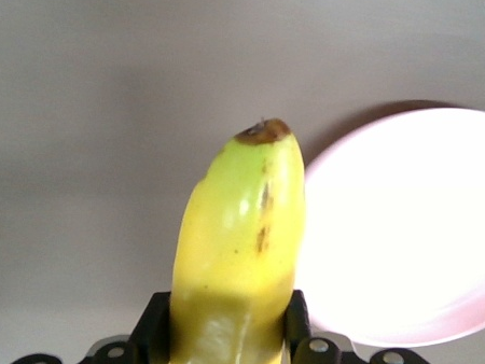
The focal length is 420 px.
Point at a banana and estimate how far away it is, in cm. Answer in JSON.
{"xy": [244, 218], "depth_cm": 11.6}
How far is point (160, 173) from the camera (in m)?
0.295
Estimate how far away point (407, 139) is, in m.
0.274
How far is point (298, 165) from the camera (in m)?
0.123
